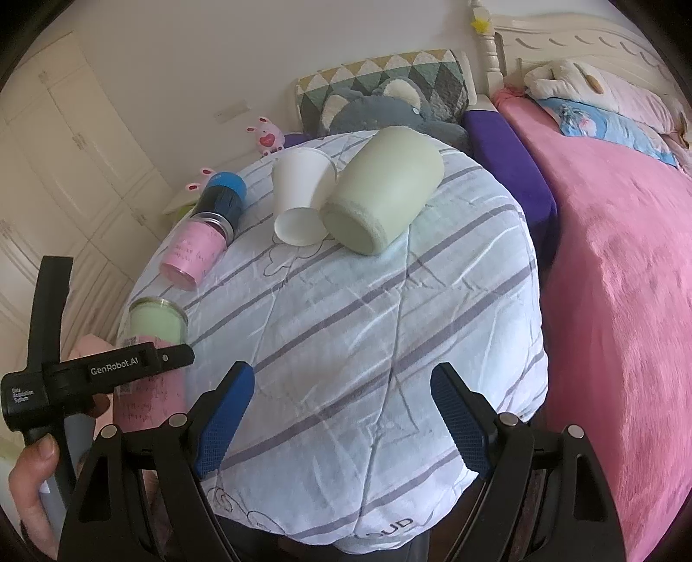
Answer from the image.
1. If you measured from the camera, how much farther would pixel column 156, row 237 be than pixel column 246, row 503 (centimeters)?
by 154.6 cm
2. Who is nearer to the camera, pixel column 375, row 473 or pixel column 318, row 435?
Pixel column 375, row 473 is nearer.
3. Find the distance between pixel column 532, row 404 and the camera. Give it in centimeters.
20.6 cm from the camera.
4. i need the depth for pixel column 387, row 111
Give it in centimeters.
I'd say 70.9 cm.
